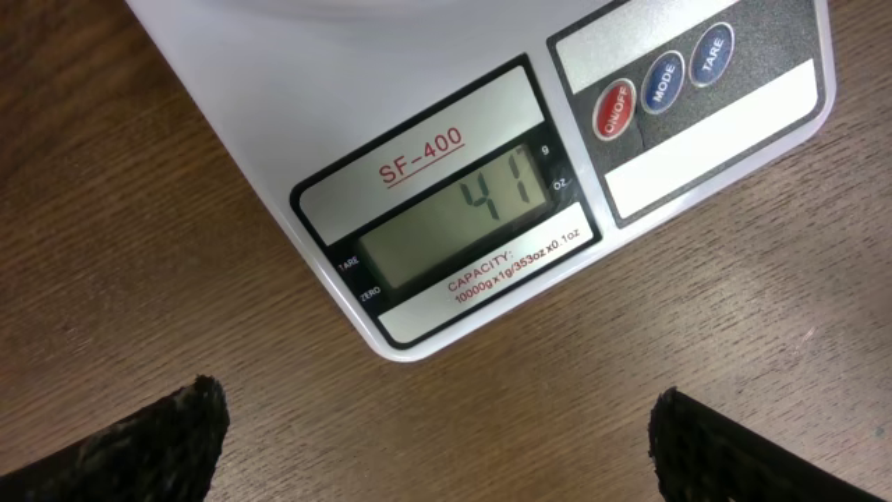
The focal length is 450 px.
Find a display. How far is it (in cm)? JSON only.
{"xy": [496, 194], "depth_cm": 12.0}
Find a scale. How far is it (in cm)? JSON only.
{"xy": [468, 138], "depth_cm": 11.4}
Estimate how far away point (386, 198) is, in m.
0.115
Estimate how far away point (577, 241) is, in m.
0.129
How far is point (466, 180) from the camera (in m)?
0.118
